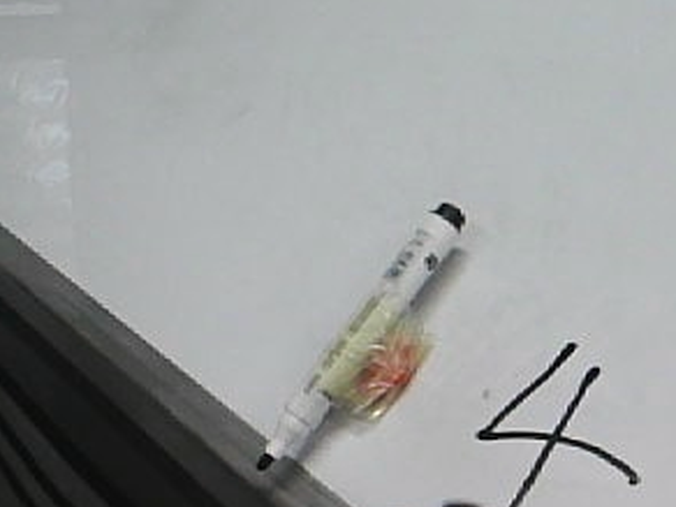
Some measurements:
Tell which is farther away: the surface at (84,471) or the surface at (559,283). surface at (84,471)
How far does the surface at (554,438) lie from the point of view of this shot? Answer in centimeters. 39.9
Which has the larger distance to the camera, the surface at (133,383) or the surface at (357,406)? surface at (133,383)
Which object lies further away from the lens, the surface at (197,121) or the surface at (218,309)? surface at (197,121)
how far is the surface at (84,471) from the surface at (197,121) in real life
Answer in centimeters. 25.8
